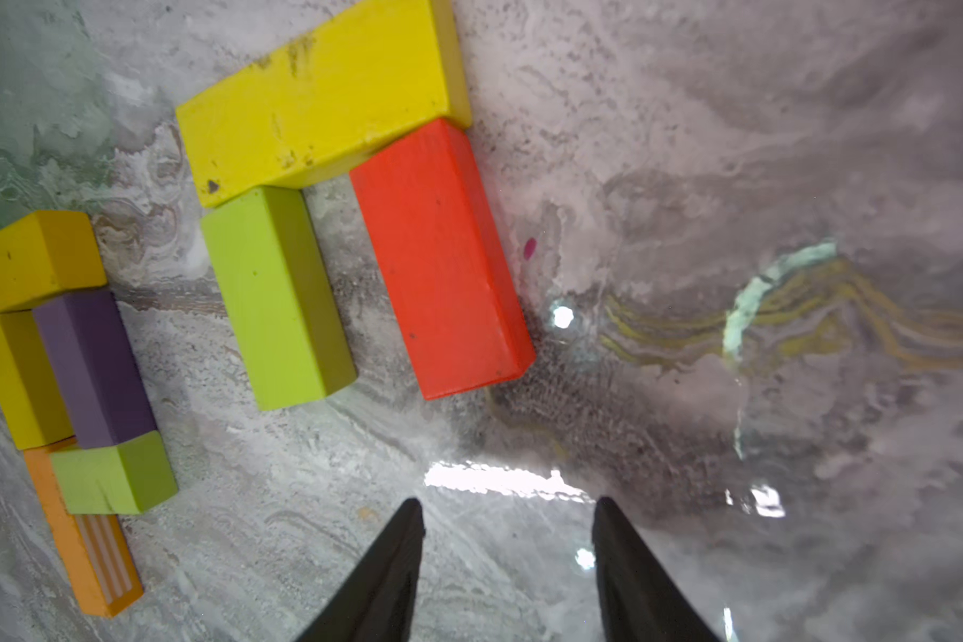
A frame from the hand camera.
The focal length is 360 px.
- the long yellow block at column 366, row 78 offset from fingertips along pointing direction: 3.8 centimeters
- hand lateral shift for the lime green block at column 259, row 235: left: 7.2 centimeters
- gripper-frame vertical shift to the red block at column 419, row 190: up: 7.4 centimeters
- TCP aim correction toward the long yellow block at column 366, row 78: left: 3.4 centimeters; up: 9.6 centimeters
- fingertips to the purple block at column 81, row 326 along approach axis: 6.5 centimeters
- the red block at column 419, row 190 L/R of the gripper: left
